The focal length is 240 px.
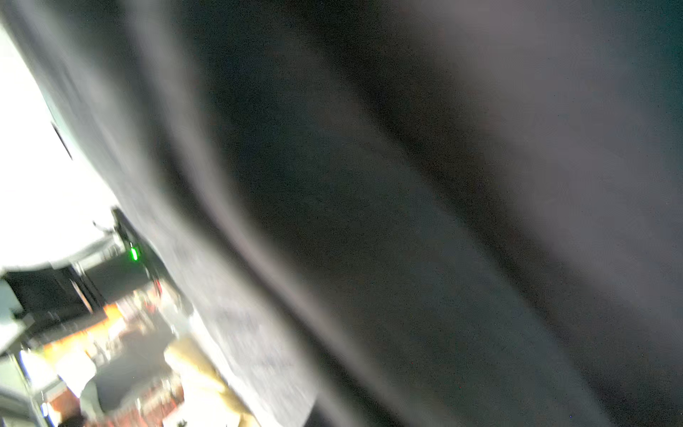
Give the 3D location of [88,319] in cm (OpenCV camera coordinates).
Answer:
(-30.8, 12.2, 28.8)

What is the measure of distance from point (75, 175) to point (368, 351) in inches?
27.87

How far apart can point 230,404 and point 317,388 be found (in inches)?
15.43

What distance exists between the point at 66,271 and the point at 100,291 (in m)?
0.041

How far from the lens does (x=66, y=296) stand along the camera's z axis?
28.2cm

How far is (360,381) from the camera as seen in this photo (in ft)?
0.305

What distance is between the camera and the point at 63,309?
27.5 cm

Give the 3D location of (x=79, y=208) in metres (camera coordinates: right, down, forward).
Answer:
(-0.589, -0.004, 0.532)

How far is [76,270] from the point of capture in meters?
0.293

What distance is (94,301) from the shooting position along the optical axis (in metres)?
0.294

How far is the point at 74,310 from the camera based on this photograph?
0.920 ft

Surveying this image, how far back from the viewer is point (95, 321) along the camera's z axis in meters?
0.294

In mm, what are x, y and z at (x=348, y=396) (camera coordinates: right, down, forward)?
(2, 68, 94)

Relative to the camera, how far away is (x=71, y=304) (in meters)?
0.281

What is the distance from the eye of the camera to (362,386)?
0.303ft
